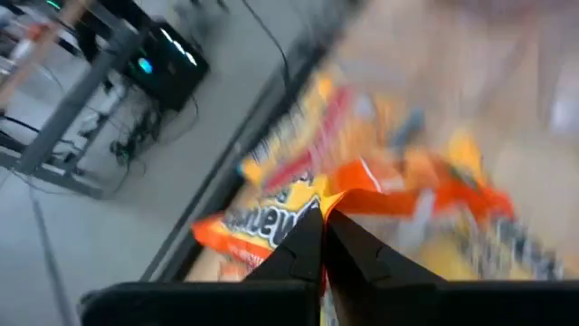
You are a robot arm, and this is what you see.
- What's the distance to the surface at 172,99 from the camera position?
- 203 centimeters
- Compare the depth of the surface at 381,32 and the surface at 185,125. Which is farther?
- the surface at 185,125
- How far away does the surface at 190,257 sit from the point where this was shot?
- 30 centimeters
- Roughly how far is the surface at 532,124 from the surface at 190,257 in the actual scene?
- 32 centimeters
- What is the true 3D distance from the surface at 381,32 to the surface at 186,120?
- 193 centimeters
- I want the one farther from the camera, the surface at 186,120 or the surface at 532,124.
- the surface at 186,120
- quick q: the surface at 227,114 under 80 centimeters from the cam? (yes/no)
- no
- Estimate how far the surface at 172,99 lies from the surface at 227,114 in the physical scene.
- 49 centimeters
